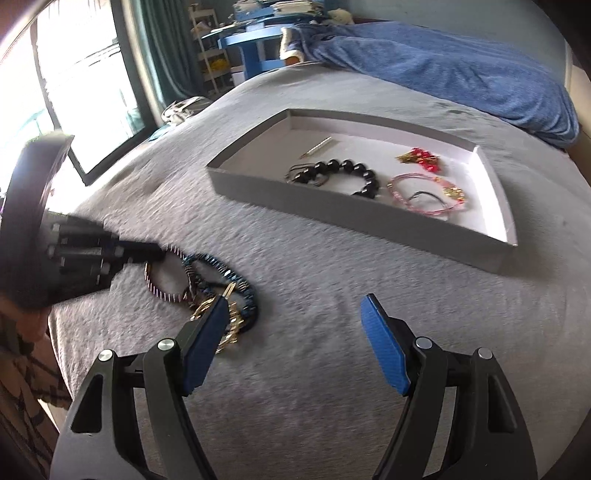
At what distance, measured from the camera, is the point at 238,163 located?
0.247m

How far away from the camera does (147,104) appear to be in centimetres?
142.4

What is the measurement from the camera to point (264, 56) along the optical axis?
1.494 metres

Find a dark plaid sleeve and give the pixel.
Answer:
[18,376]

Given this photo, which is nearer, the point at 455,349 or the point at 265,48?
the point at 455,349

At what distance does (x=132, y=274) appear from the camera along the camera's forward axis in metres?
0.174

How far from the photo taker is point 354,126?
285 mm

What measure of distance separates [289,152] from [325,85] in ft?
1.518

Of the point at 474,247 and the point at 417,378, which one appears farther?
the point at 474,247

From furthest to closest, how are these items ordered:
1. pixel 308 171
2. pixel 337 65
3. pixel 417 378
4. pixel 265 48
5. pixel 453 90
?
pixel 265 48
pixel 337 65
pixel 453 90
pixel 308 171
pixel 417 378

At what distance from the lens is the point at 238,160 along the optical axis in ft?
0.810

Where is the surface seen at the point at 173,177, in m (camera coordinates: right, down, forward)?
(-0.170, -0.092, 0.282)

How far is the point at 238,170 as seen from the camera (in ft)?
0.816

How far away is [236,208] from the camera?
0.218 metres

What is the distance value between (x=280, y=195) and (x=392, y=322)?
0.448ft

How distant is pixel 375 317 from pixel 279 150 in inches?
9.94

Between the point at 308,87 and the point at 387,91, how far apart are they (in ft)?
0.742

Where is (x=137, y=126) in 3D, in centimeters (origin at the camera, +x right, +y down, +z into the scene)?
(-137.2, -102.5, 147.3)
